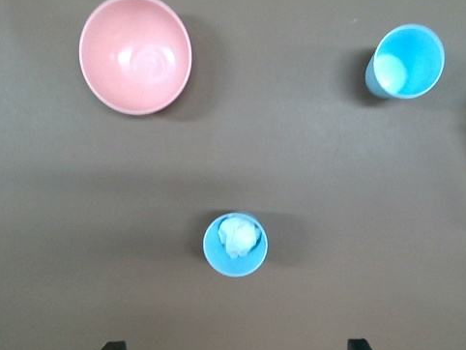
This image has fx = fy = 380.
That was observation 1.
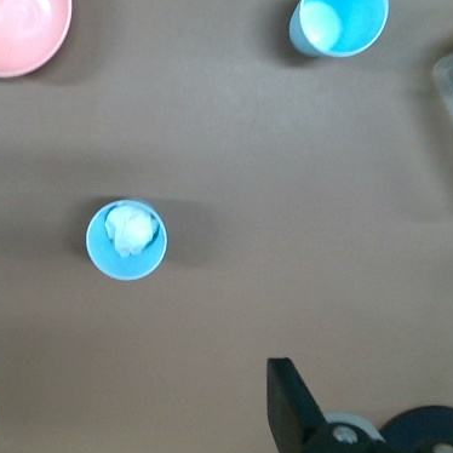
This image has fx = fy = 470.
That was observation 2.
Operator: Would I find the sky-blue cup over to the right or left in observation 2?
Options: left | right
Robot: right
